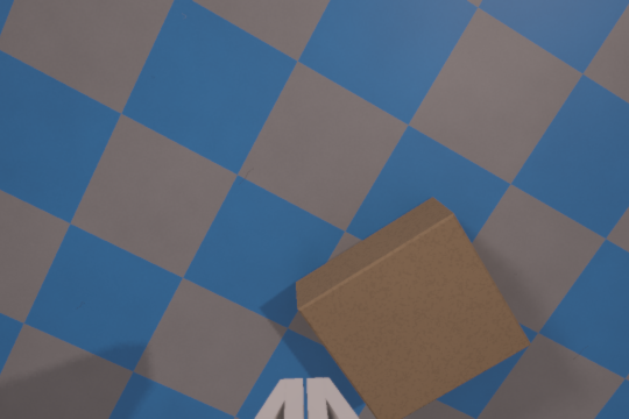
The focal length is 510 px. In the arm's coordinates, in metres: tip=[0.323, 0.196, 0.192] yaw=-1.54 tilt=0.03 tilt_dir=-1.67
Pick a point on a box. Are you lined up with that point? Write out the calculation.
Box: at (410, 312)
Going straight down, the gripper lands at: (294, 254)
Error right in the picture ≈ 0.039 m
Error up in the picture ≈ -0.013 m
Picture right, in the arm's axes = (cos(yaw), sin(yaw)) = (cos(-1.54), sin(-1.54)) = (0.031, -1.000)
Picture up, in the arm's axes = (-sin(yaw), cos(yaw)) = (1.000, 0.031)
Move = error right · picture right + error up · picture up = 0.039 · (0.031, -1.000) + (-0.013) · (1.000, 0.031) = (-0.012, -0.039) m
Target = tip + move = (0.323, 0.196) + (-0.012, -0.039) = (0.311, 0.157) m
Length of the move = √((-0.012)² + (-0.039)²) = 0.041 m
Lined up (within 0.02 m)? 0.041 ≥ 0.02, so no
